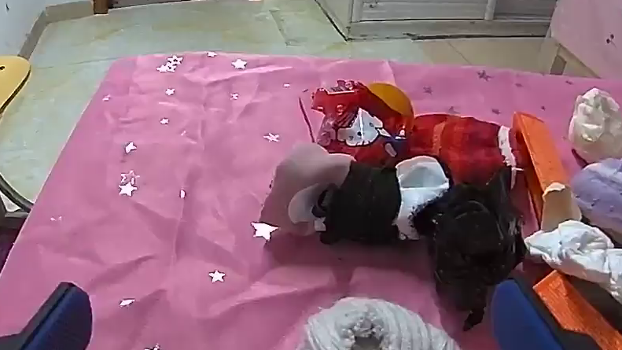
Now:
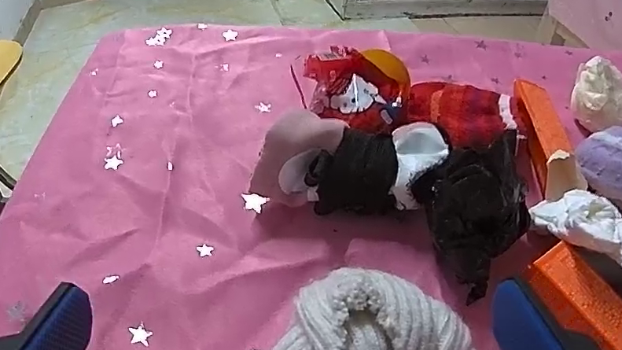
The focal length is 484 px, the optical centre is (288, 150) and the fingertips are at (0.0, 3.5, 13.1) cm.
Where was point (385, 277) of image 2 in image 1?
[389, 307]
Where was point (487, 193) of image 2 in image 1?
[484, 228]
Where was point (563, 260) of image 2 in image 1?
[556, 289]
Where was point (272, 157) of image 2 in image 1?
[282, 190]
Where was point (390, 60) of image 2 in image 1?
[394, 93]
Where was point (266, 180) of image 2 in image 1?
[276, 211]
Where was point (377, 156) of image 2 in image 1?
[381, 190]
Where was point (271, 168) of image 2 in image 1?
[281, 200]
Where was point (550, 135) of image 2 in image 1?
[547, 168]
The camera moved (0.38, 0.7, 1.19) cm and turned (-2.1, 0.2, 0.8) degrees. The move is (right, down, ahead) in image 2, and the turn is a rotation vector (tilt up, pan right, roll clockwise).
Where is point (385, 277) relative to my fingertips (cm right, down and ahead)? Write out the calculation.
Match in image 1: (389, 307)
Lens distortion: small
Corrected for the turn = (389, 307) rotated by (2.1, -0.2, -0.8) degrees = (388, 286)
Parallax in y = 286 - 277 = 9 px, too small to triangulate
Estimated depth ≈ 14.0 cm
Right of the camera ≈ 2.9 cm
Down from the camera ≈ 3.8 cm
From the fingertips = (right, down, depth) - fingertips = (2.9, 3.8, 14.0) - (0.0, 3.5, 13.1) = (2.9, 0.3, 0.9) cm
Between the fingers? maybe
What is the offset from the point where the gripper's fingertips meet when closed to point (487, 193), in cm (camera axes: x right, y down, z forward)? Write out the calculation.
Match in image 1: (484, 228)
Lens distortion: too large to triangulate
Estimated depth ≈ 17.3 cm
Right of the camera ≈ 7.6 cm
Down from the camera ≈ 1.6 cm
From the fingertips = (right, down, depth) - fingertips = (7.6, 1.6, 17.3) - (0.0, 3.5, 13.1) = (7.6, -1.9, 4.2) cm
Between the fingers? no
